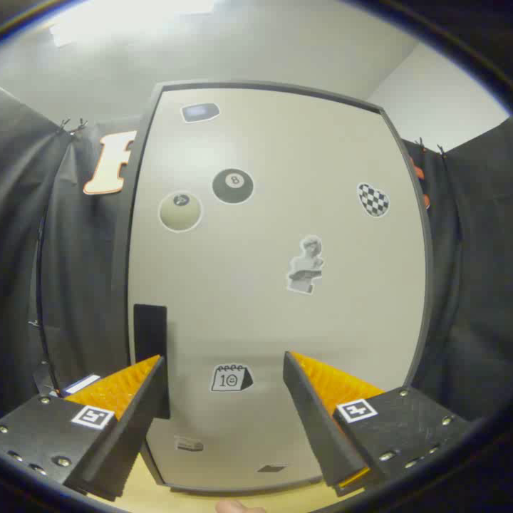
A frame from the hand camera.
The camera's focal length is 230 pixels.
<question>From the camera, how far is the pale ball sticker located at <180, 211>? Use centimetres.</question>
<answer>approximately 18.5 cm</answer>
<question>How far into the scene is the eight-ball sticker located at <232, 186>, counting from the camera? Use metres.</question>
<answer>approximately 0.186 m</answer>
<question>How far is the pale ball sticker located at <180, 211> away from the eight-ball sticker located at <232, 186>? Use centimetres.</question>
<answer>approximately 5.0 cm</answer>
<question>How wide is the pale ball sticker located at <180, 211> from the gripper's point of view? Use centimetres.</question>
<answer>approximately 3.5 cm</answer>
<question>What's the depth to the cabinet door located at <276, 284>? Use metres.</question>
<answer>approximately 0.179 m</answer>
